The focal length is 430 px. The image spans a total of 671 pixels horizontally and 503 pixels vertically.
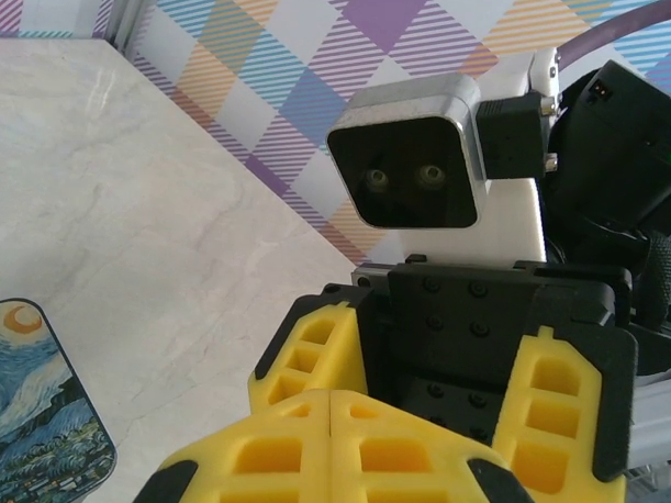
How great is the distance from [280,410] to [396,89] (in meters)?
0.096

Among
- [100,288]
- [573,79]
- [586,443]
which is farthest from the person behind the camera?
[573,79]

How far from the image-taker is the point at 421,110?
116mm

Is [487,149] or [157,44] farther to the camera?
[157,44]

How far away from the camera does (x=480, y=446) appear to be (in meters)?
0.067

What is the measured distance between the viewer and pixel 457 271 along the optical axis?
0.149m

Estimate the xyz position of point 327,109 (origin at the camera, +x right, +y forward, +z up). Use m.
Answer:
(-0.012, 0.666, 0.220)

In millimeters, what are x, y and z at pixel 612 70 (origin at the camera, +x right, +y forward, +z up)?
(109, 170, 71)

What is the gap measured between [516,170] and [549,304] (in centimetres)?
3.9

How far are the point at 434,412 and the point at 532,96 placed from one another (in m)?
0.117

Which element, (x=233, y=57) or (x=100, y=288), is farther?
(x=233, y=57)

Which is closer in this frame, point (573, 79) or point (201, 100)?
point (573, 79)

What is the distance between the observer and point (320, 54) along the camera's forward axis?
2.086 ft

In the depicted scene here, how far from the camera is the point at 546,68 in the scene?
0.411ft

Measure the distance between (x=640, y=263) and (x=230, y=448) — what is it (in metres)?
0.207

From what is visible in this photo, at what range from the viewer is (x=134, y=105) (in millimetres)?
604

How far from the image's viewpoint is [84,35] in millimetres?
657

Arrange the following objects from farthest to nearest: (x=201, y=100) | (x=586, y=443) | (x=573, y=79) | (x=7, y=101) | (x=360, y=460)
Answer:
(x=201, y=100)
(x=573, y=79)
(x=7, y=101)
(x=586, y=443)
(x=360, y=460)

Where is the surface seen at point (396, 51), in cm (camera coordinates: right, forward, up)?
(8.5, 59.8, 27.9)

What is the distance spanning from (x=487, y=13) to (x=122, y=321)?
554mm

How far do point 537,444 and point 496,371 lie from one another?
5.8 centimetres

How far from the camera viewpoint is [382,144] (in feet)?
0.412

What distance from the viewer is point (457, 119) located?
4.41 inches
